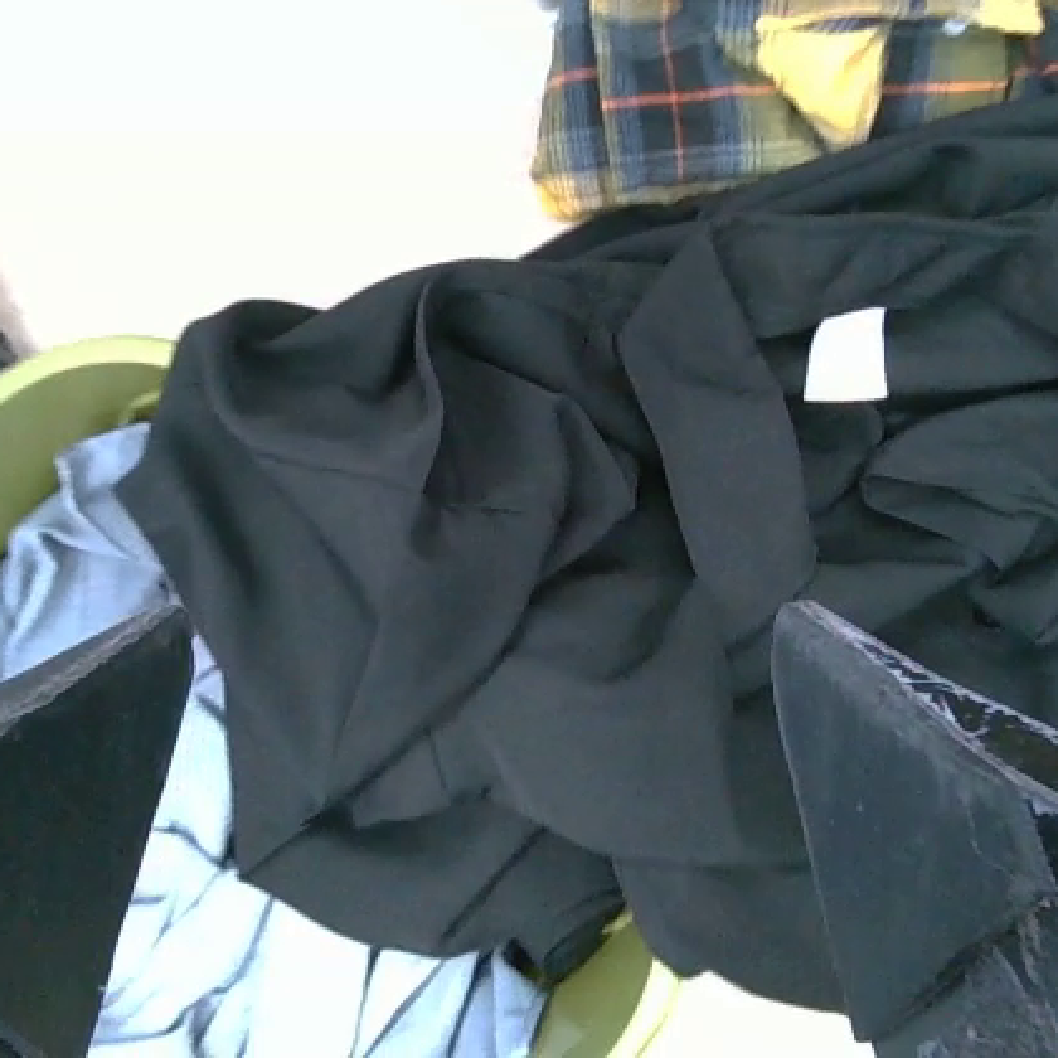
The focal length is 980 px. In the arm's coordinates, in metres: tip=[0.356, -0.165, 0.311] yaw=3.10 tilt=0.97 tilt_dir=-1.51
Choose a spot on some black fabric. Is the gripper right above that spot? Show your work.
Black fabric: pixel (484, 517)
Going straight down, the gripper lands at: (571, 611)
Offset right in the picture ≈ -0.021 m
Offset up in the picture ≈ 0.025 m
Picture right, in the arm's axes = (cos(yaw), sin(yaw)) = (cos(3.10), sin(3.10)) = (-0.999, 0.042)
Picture up, in the arm's axes = (-sin(yaw), cos(yaw)) = (-0.042, -0.999)
Move = offset right × picture right + offset up × picture up = -0.021 × (-0.999, 0.042) + 0.025 × (-0.042, -0.999) = (0.020, -0.026) m
Goal = tip + move = (0.356, -0.165) + (0.020, -0.026) = (0.376, -0.191) m
Distance to move = √(0.020² + (-0.026)²) = 0.033 m
Lined up (within 0.02 m)? 0.033 ≥ 0.02, so no
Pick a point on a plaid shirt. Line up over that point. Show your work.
Plaid shirt: pixel (777, 6)
Going straight down, the gripper lands at: (571, 611)
Offset right in the picture ≈ 0.073 m
Offset up in the picture ≈ 0.224 m
Picture right, in the arm's axes = (cos(yaw), sin(yaw)) = (cos(3.10), sin(3.10)) = (-0.999, 0.042)
Picture up, in the arm's axes = (-sin(yaw), cos(yaw)) = (-0.042, -0.999)
Move = offset right × picture right + offset up × picture up = 0.073 × (-0.999, 0.042) + 0.224 × (-0.042, -0.999) = (-0.082, -0.221) m
Goal = tip + move = (0.356, -0.165) + (-0.082, -0.221) = (0.274, -0.386) m
Distance to move = √((-0.082)² + (-0.221)²) = 0.236 m
Lined up before the move (within 0.02 m)? 0.236 ≥ 0.02, so no
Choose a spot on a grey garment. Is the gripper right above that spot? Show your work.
Grey garment: pixel (222, 971)
Going straight down, the gripper lands at: (571, 611)
Offset right in the picture ≈ -0.137 m
Offset up in the picture ≈ -0.132 m
Picture right, in the arm's axes = (cos(yaw), sin(yaw)) = (cos(3.10), sin(3.10)) = (-0.999, 0.042)
Picture up, in the arm's axes = (-sin(yaw), cos(yaw)) = (-0.042, -0.999)
Move = offset right × picture right + offset up × picture up = -0.137 × (-0.999, 0.042) + (-0.132) × (-0.042, -0.999) = (0.142, 0.126) m
Goal = tip + move = (0.356, -0.165) + (0.142, 0.126) = (0.498, -0.039) m
Distance to move = √(0.142² + 0.126²) = 0.190 m
Lined up (within 0.02 m)? 0.190 ≥ 0.02, so no
